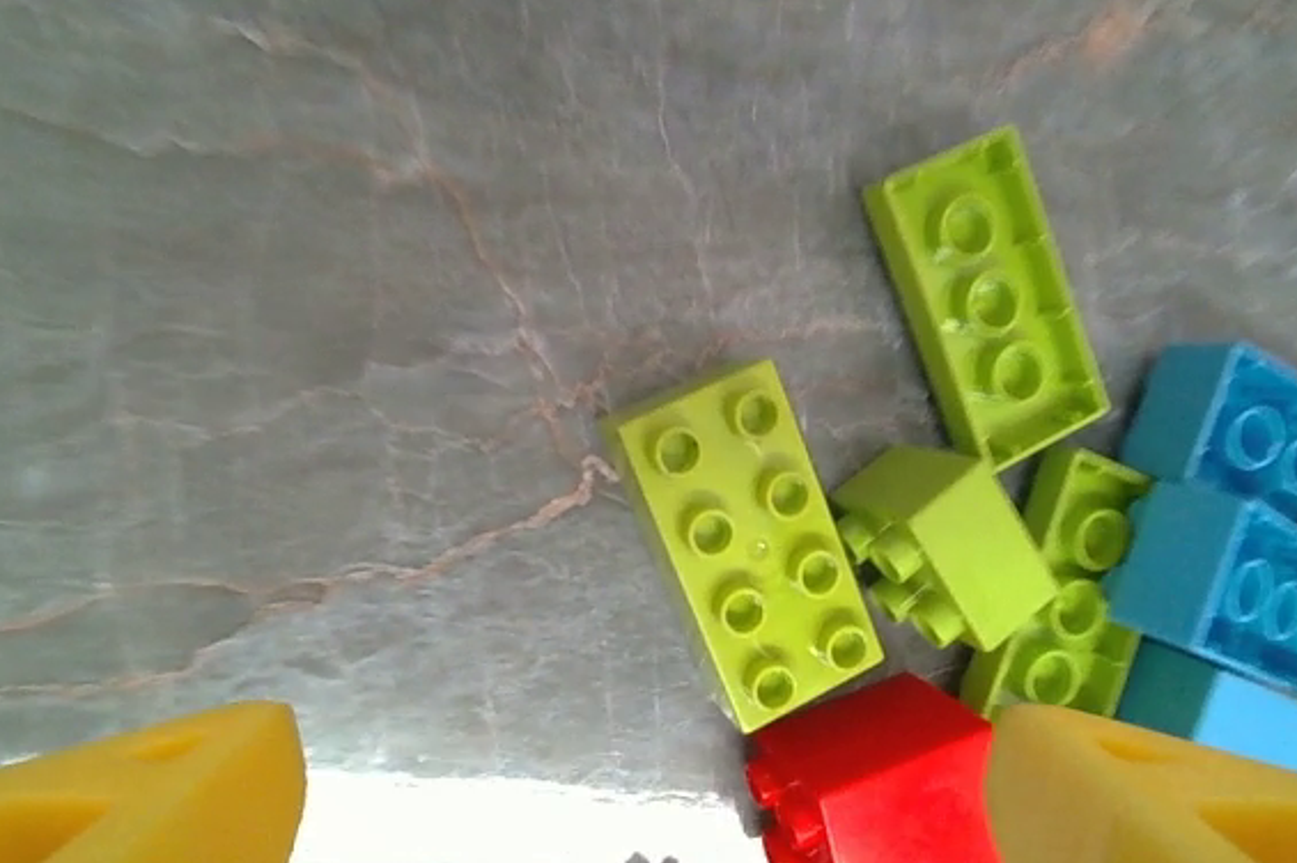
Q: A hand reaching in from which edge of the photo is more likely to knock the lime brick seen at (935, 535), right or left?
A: right
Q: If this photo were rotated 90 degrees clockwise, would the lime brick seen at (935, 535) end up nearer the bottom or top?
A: bottom
